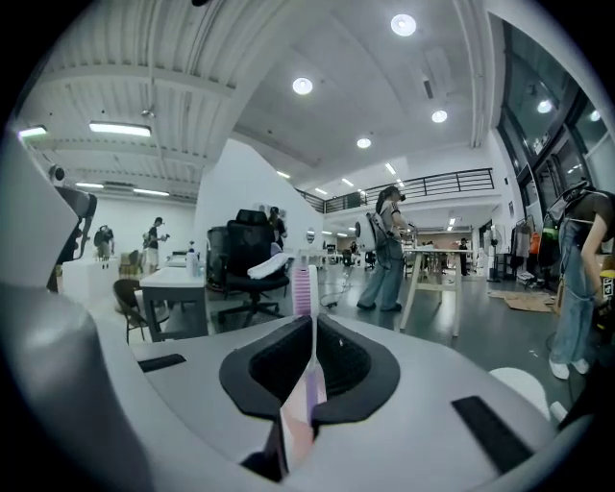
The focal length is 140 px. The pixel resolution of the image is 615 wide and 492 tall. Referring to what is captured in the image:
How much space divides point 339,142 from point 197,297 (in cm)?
703.5

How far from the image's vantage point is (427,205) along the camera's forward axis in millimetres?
4233

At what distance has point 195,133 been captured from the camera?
5.518 feet

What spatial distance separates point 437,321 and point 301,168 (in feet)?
26.479

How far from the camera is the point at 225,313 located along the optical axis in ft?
3.827

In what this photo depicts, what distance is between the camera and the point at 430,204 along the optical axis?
13.587ft

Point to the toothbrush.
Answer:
(302, 287)

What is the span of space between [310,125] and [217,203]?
466.1cm

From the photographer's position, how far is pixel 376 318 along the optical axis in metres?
1.362

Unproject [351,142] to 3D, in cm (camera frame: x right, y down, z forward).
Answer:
(165.6, -440.6, 546.4)

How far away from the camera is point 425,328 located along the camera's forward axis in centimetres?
102.8

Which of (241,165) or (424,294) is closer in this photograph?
(424,294)

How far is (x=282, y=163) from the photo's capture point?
6846mm

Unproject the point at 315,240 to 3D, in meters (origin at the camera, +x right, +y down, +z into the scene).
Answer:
(0.101, -0.120, 5.647)

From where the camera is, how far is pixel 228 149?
8.906 ft

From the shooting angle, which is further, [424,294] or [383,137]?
[383,137]

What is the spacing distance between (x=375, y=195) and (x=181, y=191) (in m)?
7.349

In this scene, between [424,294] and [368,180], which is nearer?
[424,294]
